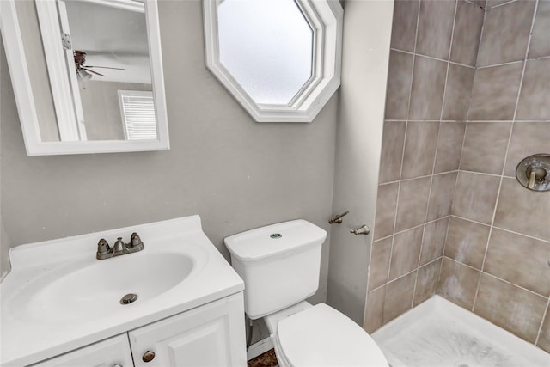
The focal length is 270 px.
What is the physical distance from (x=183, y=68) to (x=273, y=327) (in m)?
1.17

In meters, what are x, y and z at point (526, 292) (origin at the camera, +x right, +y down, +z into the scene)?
(1.35, 0.59, 1.43)

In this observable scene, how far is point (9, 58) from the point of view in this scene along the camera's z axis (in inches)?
29.9

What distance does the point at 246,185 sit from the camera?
1275 mm

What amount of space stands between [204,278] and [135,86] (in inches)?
28.0

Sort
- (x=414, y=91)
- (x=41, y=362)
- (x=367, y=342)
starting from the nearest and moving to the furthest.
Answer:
(x=41, y=362) → (x=367, y=342) → (x=414, y=91)

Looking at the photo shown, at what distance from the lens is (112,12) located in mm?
890

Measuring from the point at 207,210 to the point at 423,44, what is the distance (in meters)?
1.26

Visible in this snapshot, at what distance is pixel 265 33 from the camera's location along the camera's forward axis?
1.27 meters

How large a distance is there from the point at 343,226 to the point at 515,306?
1.04 m

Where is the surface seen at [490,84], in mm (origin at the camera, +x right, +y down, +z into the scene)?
(1178, -541, 1457)

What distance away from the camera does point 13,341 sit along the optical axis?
0.61 metres

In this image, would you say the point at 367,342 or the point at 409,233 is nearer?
the point at 367,342

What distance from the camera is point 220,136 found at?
1.16 m

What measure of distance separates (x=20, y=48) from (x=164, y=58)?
0.40 meters

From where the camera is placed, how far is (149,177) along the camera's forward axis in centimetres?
106

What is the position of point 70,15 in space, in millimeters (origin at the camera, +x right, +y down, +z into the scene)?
(-646, -533, 842)

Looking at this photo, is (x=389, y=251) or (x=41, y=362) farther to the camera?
(x=389, y=251)

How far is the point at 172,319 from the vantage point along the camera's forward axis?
0.74m

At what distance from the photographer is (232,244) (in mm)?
1199

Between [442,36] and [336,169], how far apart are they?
82 cm

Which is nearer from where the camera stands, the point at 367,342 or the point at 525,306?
the point at 367,342

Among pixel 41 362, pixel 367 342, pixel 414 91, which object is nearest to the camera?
pixel 41 362
